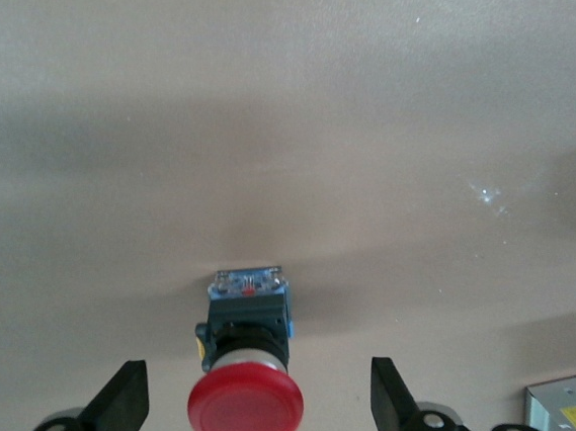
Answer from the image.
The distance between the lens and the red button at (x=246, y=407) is 13 centimetres.
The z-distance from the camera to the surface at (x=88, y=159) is 17 centimetres.
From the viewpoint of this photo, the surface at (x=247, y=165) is 17 centimetres away.
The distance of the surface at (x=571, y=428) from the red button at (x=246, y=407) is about 20 centimetres.
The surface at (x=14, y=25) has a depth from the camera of 15 centimetres.
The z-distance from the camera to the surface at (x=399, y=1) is 16 centimetres.
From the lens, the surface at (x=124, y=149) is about 17 centimetres away.
